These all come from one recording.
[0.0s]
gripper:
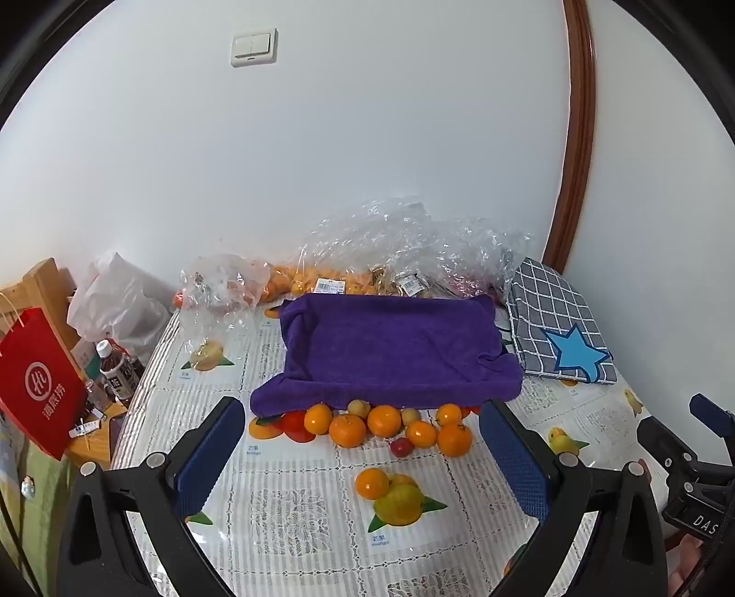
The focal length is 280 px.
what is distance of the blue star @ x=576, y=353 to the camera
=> 41.9 cm
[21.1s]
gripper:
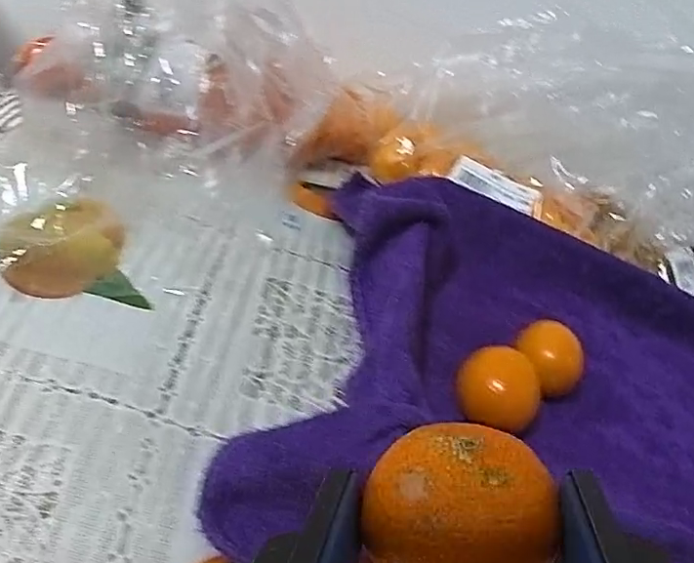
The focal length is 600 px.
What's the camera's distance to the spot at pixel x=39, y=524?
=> 14.2 cm
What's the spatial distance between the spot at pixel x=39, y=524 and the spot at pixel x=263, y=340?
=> 11.6 cm
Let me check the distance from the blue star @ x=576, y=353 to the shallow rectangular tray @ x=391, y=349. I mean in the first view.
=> 36.0 cm
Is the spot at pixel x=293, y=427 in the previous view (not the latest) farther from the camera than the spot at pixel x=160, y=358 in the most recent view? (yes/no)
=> Yes
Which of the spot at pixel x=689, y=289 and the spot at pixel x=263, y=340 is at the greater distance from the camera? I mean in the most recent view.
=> The spot at pixel x=689, y=289
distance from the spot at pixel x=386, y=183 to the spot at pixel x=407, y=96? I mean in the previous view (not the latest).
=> 20.6 cm
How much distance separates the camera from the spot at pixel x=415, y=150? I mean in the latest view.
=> 38.3 cm
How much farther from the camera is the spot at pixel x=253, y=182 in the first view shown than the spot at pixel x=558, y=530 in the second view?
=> 39.9 cm
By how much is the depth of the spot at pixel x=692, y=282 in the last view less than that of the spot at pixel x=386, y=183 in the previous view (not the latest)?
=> 17.8 cm
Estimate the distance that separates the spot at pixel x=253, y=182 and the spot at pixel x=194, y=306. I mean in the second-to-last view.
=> 28.5 cm
